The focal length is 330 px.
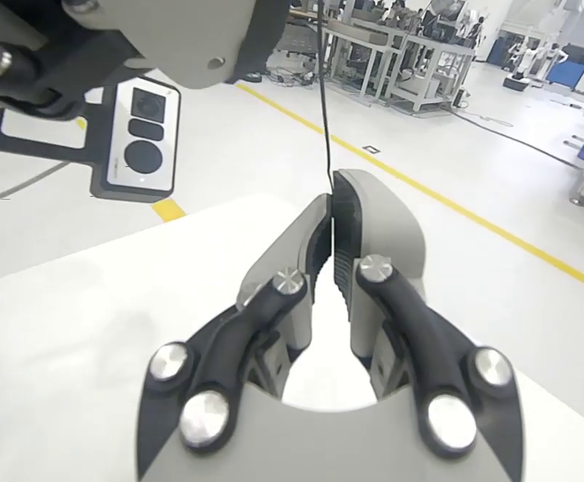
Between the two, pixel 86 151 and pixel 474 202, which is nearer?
pixel 86 151

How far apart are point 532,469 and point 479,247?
5.415 feet

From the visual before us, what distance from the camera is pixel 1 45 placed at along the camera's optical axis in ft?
0.245

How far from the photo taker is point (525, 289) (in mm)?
1508

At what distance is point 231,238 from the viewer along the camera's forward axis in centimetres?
45.6

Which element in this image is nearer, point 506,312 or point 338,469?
point 338,469

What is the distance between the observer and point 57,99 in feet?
0.284

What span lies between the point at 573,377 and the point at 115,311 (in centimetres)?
154.6

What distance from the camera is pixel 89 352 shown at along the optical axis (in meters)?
0.315

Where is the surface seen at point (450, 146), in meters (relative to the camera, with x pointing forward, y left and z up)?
(2.840, -1.533, 0.908)

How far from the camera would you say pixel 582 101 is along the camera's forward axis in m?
4.742

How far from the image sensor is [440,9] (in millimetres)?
2886

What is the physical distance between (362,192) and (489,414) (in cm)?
6.6

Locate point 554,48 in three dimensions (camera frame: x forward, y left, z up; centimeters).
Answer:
(475.8, -467.3, 341.3)

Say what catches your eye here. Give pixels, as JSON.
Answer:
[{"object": "zip tie", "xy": [321, 50]}]

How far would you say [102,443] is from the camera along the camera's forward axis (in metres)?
0.271

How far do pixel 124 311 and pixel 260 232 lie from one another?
191 millimetres

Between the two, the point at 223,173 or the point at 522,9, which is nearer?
the point at 223,173
